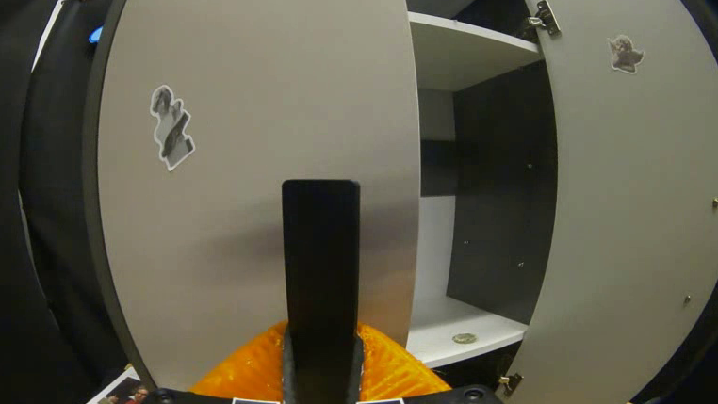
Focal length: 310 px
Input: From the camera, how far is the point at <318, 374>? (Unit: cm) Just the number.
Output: 11.6
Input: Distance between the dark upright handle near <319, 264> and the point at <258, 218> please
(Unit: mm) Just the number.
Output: 89
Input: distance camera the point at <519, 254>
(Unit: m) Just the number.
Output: 0.373
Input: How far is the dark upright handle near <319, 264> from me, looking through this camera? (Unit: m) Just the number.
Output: 0.113
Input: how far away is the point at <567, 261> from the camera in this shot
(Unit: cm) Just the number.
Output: 28.5
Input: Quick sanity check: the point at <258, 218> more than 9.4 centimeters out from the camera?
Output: yes
